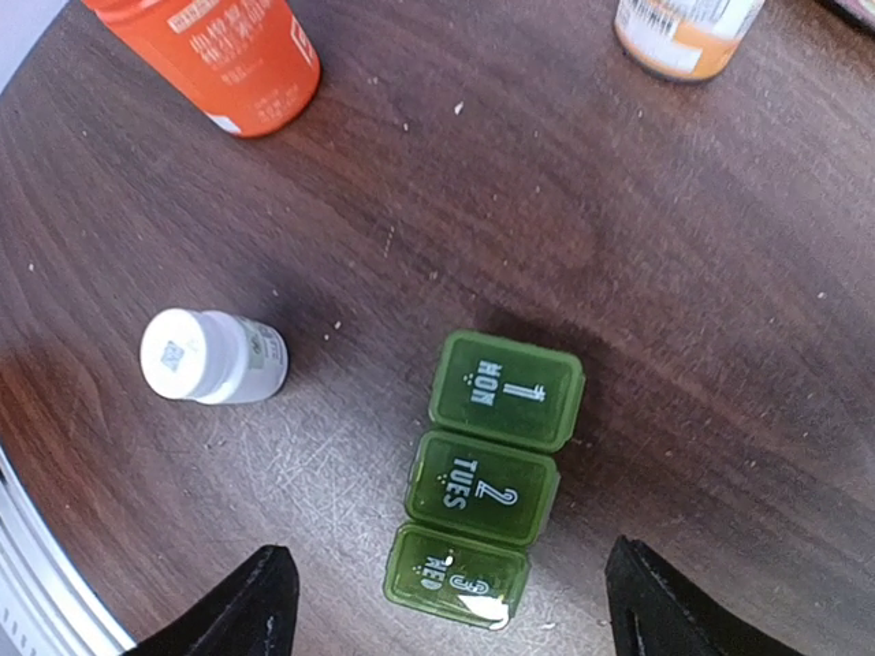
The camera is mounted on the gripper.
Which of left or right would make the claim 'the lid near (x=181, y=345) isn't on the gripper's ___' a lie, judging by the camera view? Left.
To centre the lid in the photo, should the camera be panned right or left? Left.
